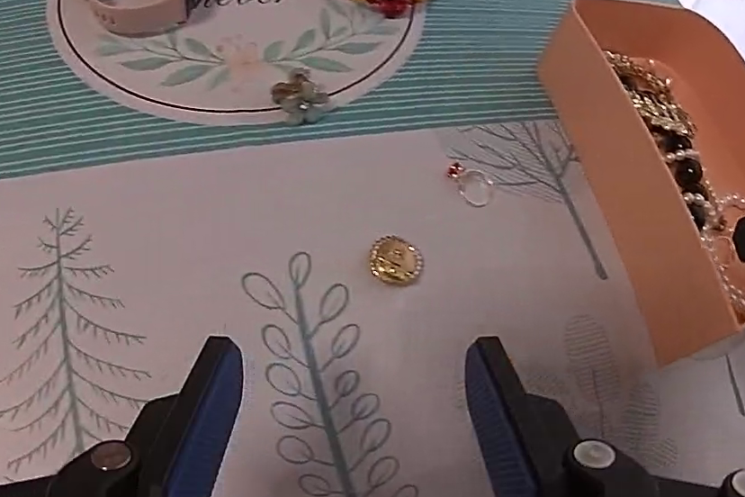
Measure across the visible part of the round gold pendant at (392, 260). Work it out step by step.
Real span ~ 2.2 cm
Opposite edges: (370, 249), (421, 275)
Span in pixels = sqrt((421 - 370)**2 + (275 - 249)**2) = 57 px
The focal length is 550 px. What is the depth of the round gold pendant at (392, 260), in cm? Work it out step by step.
Distance = focal length * real span / span in pixels = 550 * 2.2 / 57 = 21.2 cm
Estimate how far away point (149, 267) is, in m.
0.19
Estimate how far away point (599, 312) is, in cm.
21.7
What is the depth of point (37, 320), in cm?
17.1
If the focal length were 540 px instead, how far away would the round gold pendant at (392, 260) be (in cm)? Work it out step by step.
Distance = focal length * real span / span in pixels = 540 * 2.2 / 57 = 20.8 cm
